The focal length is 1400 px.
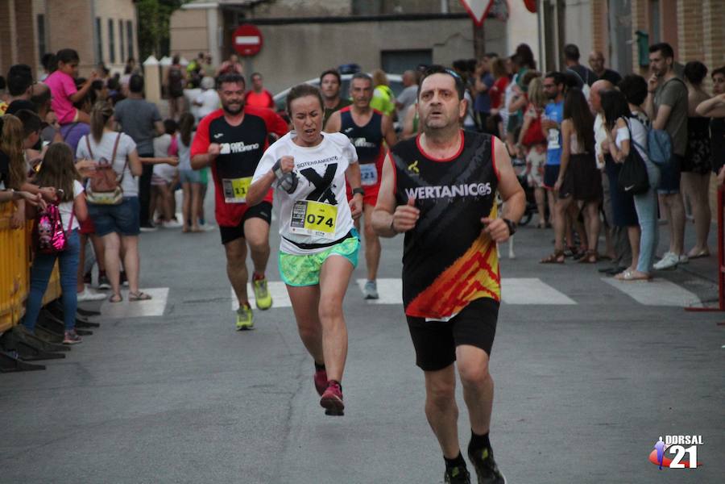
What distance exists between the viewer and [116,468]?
7.18m

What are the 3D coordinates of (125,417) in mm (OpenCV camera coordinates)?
(-1436, 1061, 8477)

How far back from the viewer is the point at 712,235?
17297 millimetres

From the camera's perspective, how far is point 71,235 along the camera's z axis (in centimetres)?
1159

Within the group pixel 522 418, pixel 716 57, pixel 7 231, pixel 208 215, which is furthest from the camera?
pixel 208 215

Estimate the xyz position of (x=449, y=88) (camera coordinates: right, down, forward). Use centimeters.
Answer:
(40, -70, 638)

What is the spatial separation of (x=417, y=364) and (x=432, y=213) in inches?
28.0

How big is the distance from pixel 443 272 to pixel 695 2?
1497cm

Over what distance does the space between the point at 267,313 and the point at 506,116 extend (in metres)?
8.99

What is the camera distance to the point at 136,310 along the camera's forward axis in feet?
44.1

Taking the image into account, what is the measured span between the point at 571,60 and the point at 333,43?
28.0 meters

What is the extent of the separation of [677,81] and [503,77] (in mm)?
8340

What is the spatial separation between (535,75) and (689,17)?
275 centimetres

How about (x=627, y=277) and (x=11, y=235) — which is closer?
(x=11, y=235)

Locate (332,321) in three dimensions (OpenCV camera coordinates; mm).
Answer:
(-176, 462, 8156)

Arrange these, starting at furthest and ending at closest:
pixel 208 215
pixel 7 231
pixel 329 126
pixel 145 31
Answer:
pixel 145 31 > pixel 208 215 > pixel 329 126 > pixel 7 231

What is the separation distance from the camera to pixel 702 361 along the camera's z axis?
978 centimetres

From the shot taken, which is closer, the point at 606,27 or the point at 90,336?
the point at 90,336

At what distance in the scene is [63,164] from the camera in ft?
38.2

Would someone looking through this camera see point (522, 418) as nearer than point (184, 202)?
Yes

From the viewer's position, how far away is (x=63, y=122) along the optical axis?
15.9m

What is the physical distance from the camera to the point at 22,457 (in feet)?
24.8

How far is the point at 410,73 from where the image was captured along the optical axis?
2567cm
